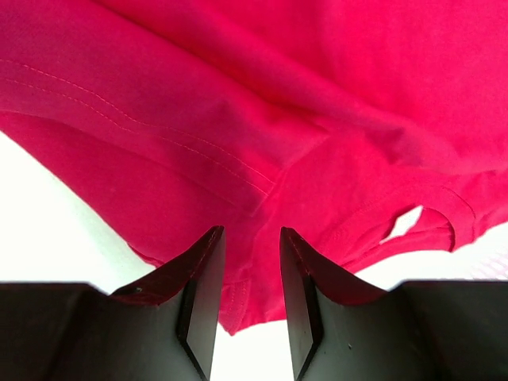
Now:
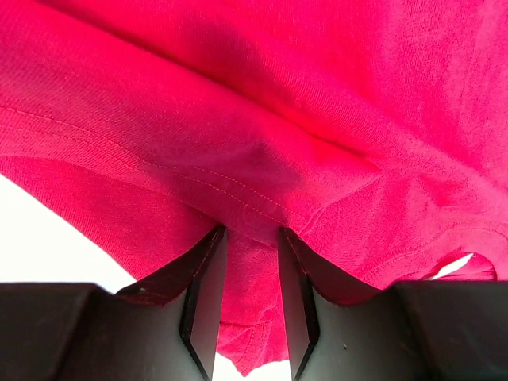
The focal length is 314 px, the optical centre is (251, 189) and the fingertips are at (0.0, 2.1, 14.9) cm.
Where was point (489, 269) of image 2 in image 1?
[445, 224]
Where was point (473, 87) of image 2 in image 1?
[410, 45]
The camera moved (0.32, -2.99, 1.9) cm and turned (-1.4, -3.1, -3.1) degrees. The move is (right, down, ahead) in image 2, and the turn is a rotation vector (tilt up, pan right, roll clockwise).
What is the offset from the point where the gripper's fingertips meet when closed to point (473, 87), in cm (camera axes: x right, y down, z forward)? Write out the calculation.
Same point in image 1: (410, 45)
Lens distortion: small
Corrected for the turn = (410, 45) rotated by (1.4, 3.1, 3.1) degrees = (442, 41)
Disparity in y = 41 - 87 = -46 px
Pixels from centre = 41 - 189 = -148 px
Depth = (focal length * move down - pixels from centre * move ahead) / disparity = (314 * (-2.99) - (-148) * 1.9) / (-46) = (-938.86 - (-281.2)) / (-46) = -657.66 / (-46) = 14.3 cm
Right of the camera: about 10.3 cm
Down from the camera: about -4.7 cm
From the fingertips = (right, down, depth) - fingertips = (10.3, -4.7, 14.3) - (0.0, 2.1, 14.9) = (10.3, -6.8, -0.6) cm
Between the fingers? no
